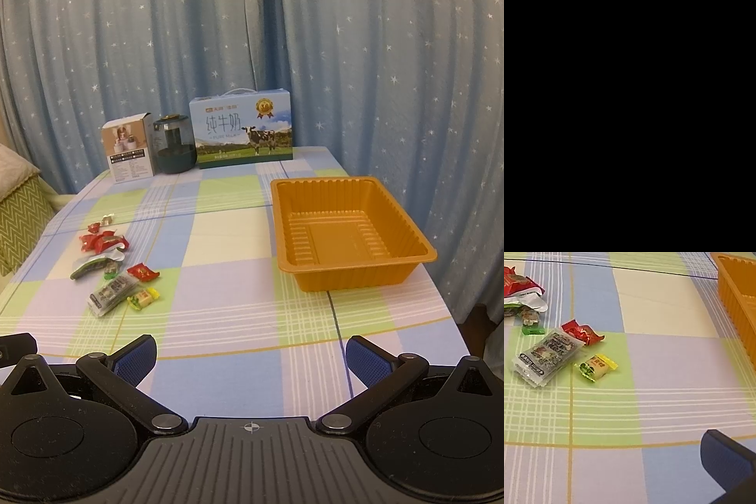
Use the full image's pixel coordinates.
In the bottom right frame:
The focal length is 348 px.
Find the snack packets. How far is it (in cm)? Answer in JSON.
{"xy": [546, 355], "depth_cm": 38.1}
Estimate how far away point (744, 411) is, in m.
0.386
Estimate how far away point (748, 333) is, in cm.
45.4
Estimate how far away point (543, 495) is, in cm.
28.3
